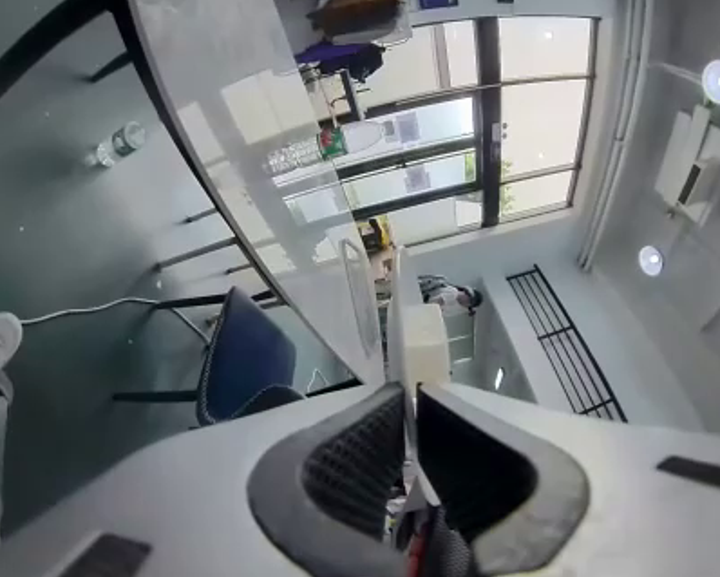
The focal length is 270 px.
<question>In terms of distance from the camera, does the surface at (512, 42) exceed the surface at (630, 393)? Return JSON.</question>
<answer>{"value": false}</answer>
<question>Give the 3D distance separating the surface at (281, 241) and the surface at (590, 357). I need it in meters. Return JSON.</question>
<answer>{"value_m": 5.88}</answer>
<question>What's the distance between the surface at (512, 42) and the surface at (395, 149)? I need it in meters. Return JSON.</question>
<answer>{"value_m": 2.45}</answer>
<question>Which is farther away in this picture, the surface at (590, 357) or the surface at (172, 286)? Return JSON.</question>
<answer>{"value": "surface at (590, 357)"}</answer>
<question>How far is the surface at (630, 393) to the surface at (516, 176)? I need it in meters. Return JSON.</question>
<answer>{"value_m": 4.62}</answer>
